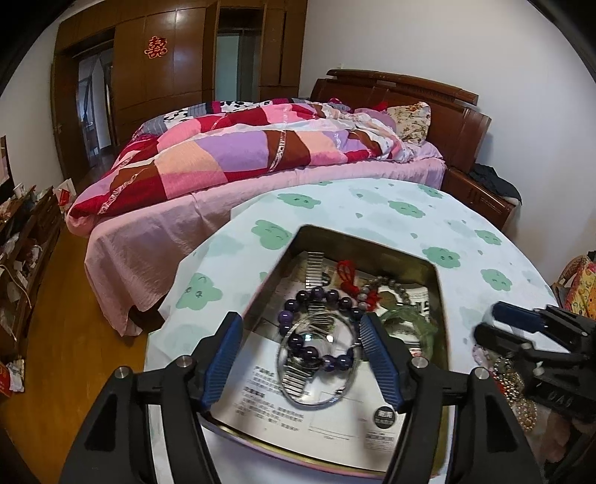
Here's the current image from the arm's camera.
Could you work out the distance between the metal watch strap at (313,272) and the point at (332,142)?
89.3 cm
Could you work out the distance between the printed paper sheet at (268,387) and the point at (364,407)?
7.2 cm
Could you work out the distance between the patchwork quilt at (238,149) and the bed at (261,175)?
12.4 cm
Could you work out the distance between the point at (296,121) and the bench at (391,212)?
91.6 cm
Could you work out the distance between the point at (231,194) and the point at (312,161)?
36.0 cm
